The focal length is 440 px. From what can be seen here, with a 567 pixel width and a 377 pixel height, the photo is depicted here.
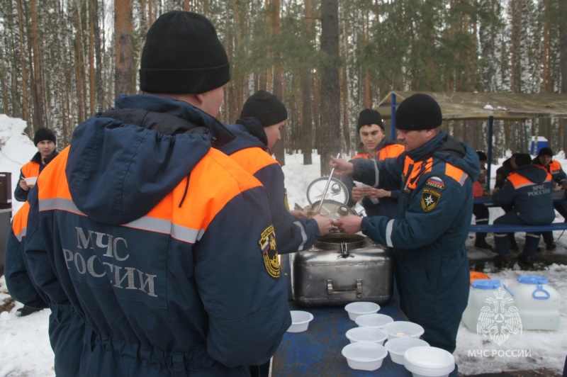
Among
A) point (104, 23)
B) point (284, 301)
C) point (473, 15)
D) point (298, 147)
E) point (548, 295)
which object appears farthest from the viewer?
point (298, 147)

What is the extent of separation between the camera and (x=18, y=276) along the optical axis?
1.63 meters

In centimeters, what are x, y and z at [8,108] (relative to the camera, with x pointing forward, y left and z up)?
(3281, 2057, 602)

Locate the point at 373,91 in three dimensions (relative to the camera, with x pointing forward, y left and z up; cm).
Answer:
(2588, -529, 576)

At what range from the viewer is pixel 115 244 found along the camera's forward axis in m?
1.18

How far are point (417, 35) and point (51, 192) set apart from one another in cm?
1103

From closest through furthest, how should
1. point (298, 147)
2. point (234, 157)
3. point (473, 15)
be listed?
point (234, 157) < point (473, 15) < point (298, 147)

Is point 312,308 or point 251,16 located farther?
point 251,16

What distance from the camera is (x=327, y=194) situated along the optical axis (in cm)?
347

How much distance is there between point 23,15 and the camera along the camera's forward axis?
848 inches

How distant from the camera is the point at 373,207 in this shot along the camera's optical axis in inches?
180

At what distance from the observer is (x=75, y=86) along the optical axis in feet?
80.9

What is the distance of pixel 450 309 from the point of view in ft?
9.02

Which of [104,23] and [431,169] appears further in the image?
[104,23]

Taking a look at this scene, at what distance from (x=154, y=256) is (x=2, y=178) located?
21.9ft

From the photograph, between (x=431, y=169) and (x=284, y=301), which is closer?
(x=284, y=301)

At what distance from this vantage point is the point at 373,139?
4.96 m

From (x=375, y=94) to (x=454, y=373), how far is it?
23.5 meters

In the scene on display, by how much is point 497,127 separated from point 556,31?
31.6 ft

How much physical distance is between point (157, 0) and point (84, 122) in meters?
25.2

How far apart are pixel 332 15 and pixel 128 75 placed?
16.4ft

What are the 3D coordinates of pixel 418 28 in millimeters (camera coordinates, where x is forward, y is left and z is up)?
(10469, -3226, 3819)

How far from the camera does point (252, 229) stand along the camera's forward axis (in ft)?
3.79
